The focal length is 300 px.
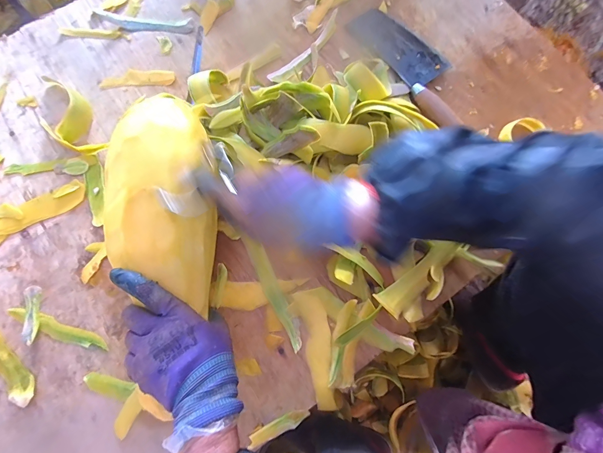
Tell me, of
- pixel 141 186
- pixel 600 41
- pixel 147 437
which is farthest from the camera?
pixel 600 41

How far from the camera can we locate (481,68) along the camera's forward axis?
0.514 m

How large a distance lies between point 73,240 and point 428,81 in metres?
0.593

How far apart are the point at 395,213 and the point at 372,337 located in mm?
226

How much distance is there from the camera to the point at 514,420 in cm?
38.2

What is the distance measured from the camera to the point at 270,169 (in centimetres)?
41.6

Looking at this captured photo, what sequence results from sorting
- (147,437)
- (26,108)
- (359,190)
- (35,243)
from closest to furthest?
1. (359,190)
2. (147,437)
3. (35,243)
4. (26,108)

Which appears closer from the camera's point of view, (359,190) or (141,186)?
(359,190)

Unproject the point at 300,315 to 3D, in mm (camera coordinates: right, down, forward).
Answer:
(-1, 119, 400)

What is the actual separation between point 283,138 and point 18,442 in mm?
515

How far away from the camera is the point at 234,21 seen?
51.4 centimetres

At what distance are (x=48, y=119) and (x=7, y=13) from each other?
1.993 feet

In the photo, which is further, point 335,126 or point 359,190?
point 335,126

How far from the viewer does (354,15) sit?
20.62 inches

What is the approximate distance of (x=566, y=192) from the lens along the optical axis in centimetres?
20.1

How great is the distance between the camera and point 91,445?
14.62 inches

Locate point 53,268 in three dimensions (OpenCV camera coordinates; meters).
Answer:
(-0.350, 0.060, 0.415)

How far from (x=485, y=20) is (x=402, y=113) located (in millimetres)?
335

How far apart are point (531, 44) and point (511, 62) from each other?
0.191ft

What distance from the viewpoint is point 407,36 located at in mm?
508

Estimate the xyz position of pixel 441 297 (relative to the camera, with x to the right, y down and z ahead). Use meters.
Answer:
(0.192, 0.097, 0.411)

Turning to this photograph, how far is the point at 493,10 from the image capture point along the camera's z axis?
0.555 m
